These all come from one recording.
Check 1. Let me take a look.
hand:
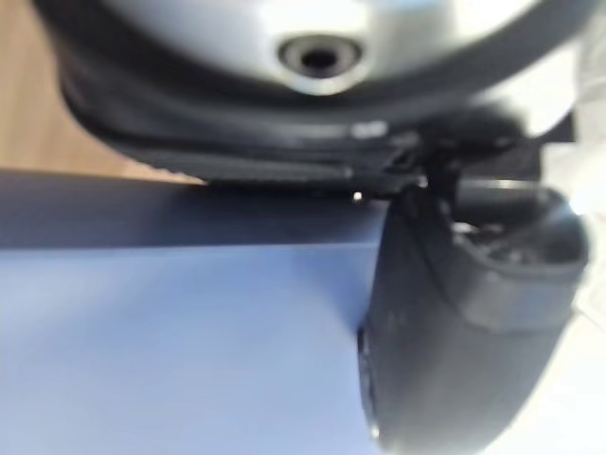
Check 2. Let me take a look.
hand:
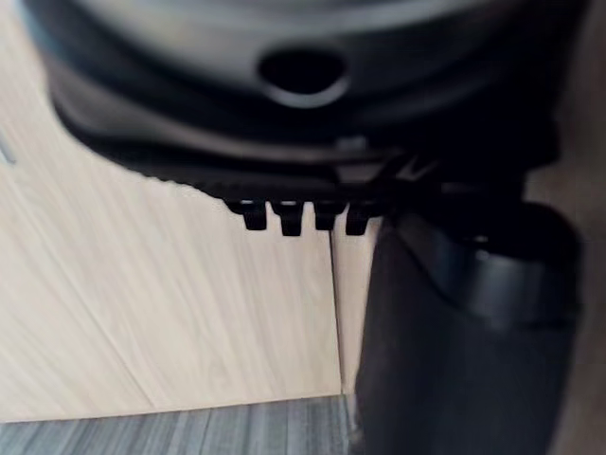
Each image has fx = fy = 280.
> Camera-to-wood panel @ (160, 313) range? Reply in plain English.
The wood panel @ (160, 313) appears at a camera distance of 45.7 cm.
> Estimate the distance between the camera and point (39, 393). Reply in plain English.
Point (39, 393) lies at roughly 57.2 cm from the camera.
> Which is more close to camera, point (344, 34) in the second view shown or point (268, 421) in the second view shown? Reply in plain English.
Weighing point (344, 34) in the second view shown against point (268, 421) in the second view shown for camera distance, the nearer is point (344, 34) in the second view shown.
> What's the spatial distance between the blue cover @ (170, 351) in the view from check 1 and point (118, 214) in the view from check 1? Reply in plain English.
A straight line from the blue cover @ (170, 351) in the view from check 1 to point (118, 214) in the view from check 1 would be 3.8 cm long.
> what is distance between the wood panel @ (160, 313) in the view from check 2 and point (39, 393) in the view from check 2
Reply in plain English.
As the crow flies, the wood panel @ (160, 313) in the view from check 2 to point (39, 393) in the view from check 2 is 38.9 cm.
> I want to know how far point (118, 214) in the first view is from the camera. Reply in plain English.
In camera coordinates, point (118, 214) in the first view has a depth of 7.2 cm.
